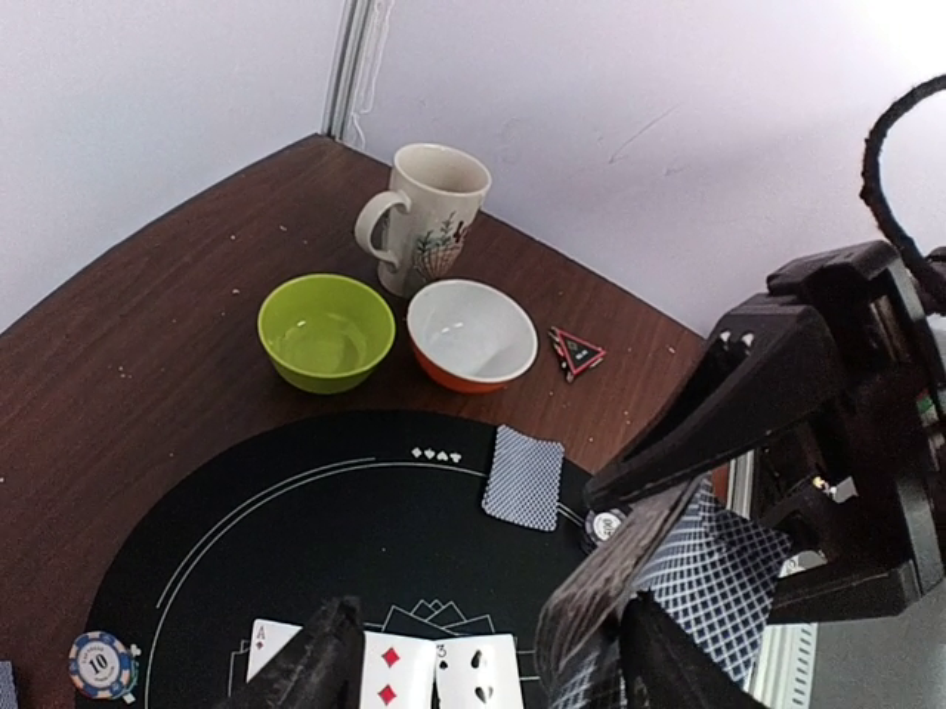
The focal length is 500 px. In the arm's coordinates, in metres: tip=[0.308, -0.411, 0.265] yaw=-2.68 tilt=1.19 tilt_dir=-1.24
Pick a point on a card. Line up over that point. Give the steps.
Card: at (478, 671)
Spot straight below the gripper: (380, 696)
Gap right in the picture ≈ 0.064 m
Gap up in the picture ≈ 0.023 m
Picture right, in the arm's axes = (cos(yaw), sin(yaw)) = (cos(-2.68), sin(-2.68)) = (-0.895, -0.445)
Picture up, in the arm's axes = (-sin(yaw), cos(yaw)) = (0.445, -0.895)
Move = gap right × picture right + gap up × picture up = 0.064 × (-0.895, -0.445) + 0.023 × (0.445, -0.895) = (-0.047, -0.049) m
Target = tip + move = (0.308, -0.411) + (-0.047, -0.049) = (0.261, -0.460) m
Length of the move = √((-0.047)² + (-0.049)²) = 0.068 m
Lined up already (within 0.02 m)? 0.068 ≥ 0.02, so no
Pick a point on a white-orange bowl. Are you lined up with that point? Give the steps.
White-orange bowl: at (475, 340)
Spot straight below the gripper: (380, 696)
Gap right in the picture ≈ 0.049 m
Gap up in the picture ≈ 0.310 m
Picture right, in the arm's axes = (cos(yaw), sin(yaw)) = (cos(-2.68), sin(-2.68)) = (-0.895, -0.445)
Picture up, in the arm's axes = (-sin(yaw), cos(yaw)) = (0.445, -0.895)
Move = gap right × picture right + gap up × picture up = 0.049 × (-0.895, -0.445) + 0.310 × (0.445, -0.895) = (0.094, -0.299) m
Target = tip + move = (0.308, -0.411) + (0.094, -0.299) = (0.402, -0.710) m
Length of the move = √(0.094² + (-0.299)²) = 0.313 m
Lined up (within 0.02 m)? 0.313 ≥ 0.02, so no
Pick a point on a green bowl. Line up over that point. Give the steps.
Green bowl: at (327, 325)
Spot straight below the gripper: (380, 696)
Gap right in the picture ≈ -0.086 m
Gap up in the picture ≈ 0.293 m
Picture right, in the arm's axes = (cos(yaw), sin(yaw)) = (cos(-2.68), sin(-2.68)) = (-0.895, -0.445)
Picture up, in the arm's axes = (-sin(yaw), cos(yaw)) = (0.445, -0.895)
Move = gap right × picture right + gap up × picture up = -0.086 × (-0.895, -0.445) + 0.293 × (0.445, -0.895) = (0.207, -0.224) m
Target = tip + move = (0.308, -0.411) + (0.207, -0.224) = (0.515, -0.635) m
Length of the move = √(0.207² + (-0.224)²) = 0.305 m
Lined up already (within 0.02 m)? 0.305 ≥ 0.02, so no
